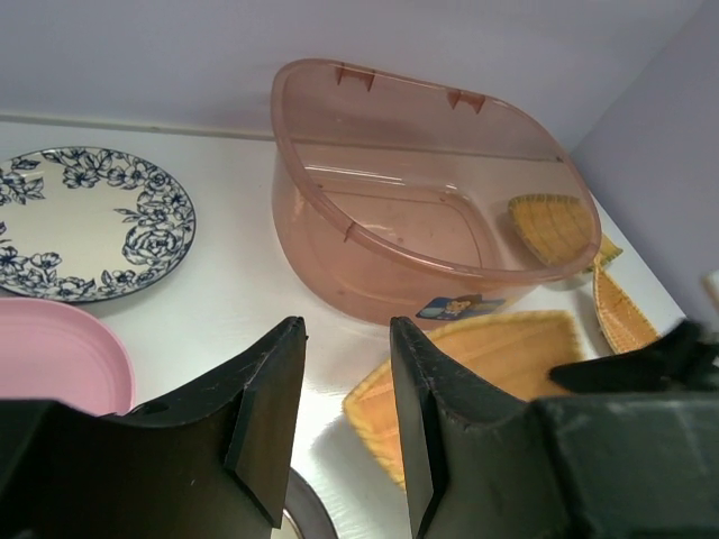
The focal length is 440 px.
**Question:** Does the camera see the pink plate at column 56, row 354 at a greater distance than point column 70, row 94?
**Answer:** no

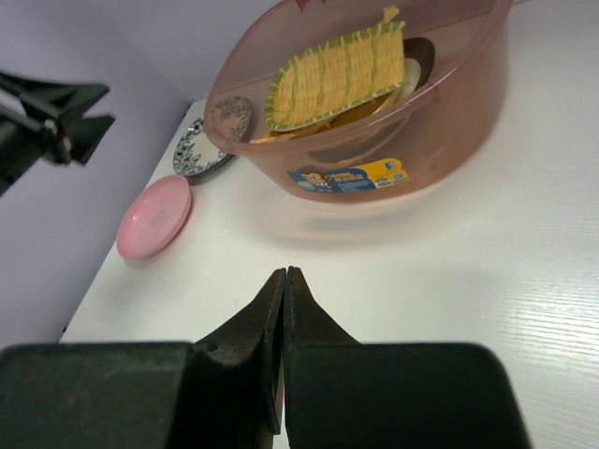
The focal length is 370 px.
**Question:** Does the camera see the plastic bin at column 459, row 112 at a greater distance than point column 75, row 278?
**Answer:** no

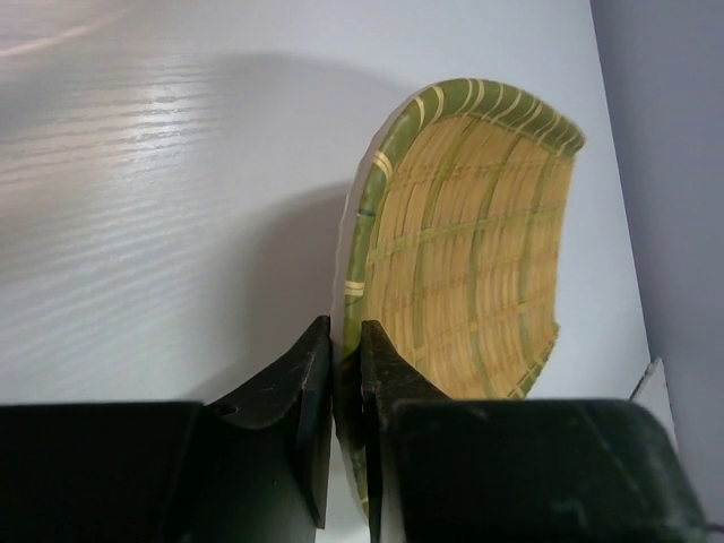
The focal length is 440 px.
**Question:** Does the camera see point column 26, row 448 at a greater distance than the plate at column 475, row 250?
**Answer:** no

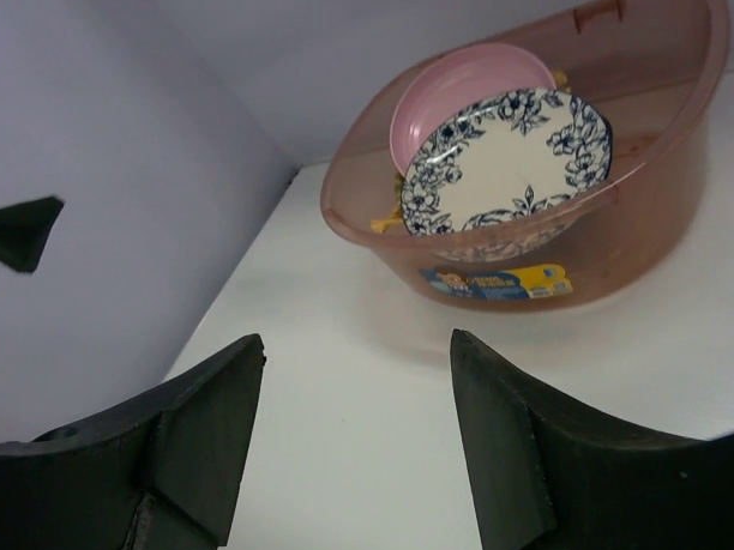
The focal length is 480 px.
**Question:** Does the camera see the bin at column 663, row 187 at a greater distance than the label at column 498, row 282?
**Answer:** no

